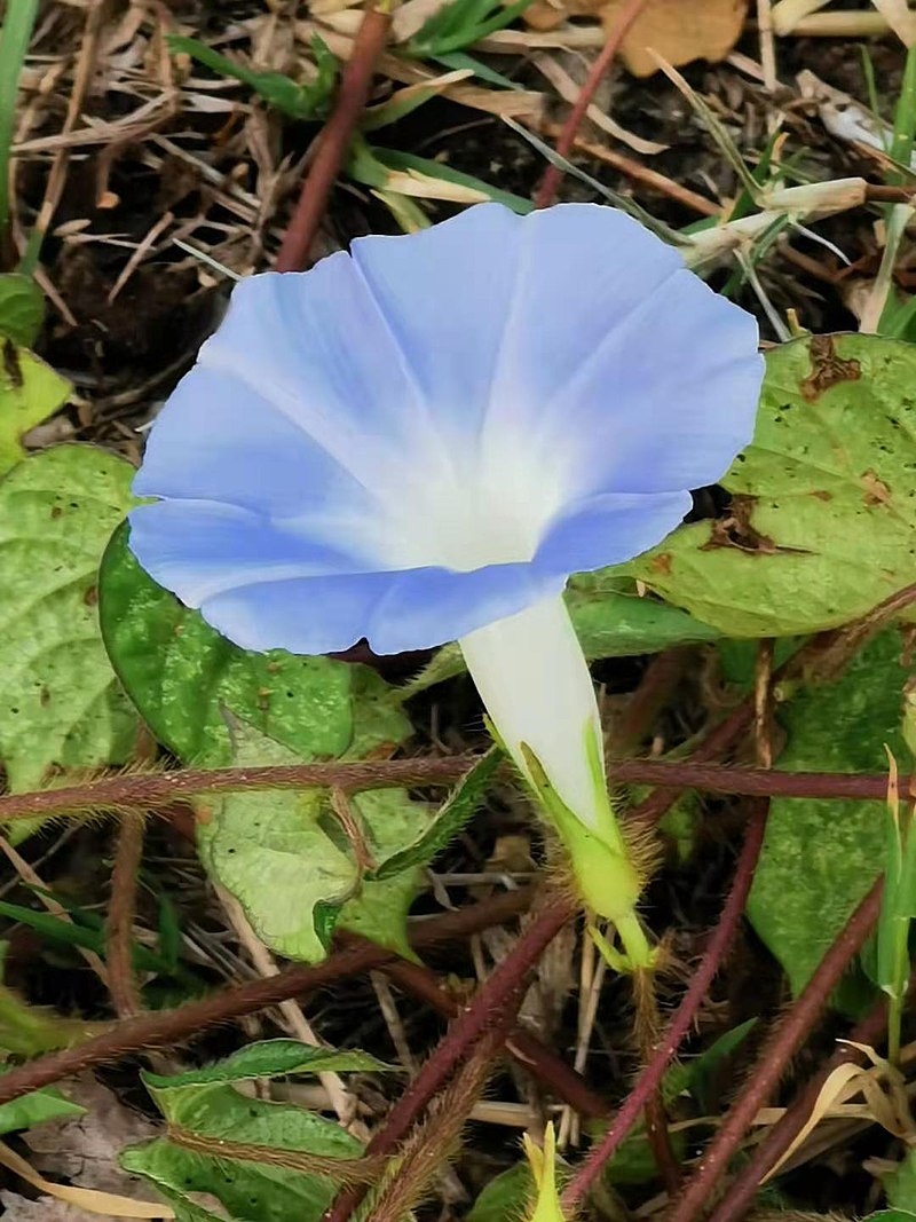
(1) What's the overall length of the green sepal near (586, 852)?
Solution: 0.018 meters
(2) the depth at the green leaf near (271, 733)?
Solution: 0.240 meters
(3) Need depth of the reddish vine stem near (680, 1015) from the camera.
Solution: 0.230 meters
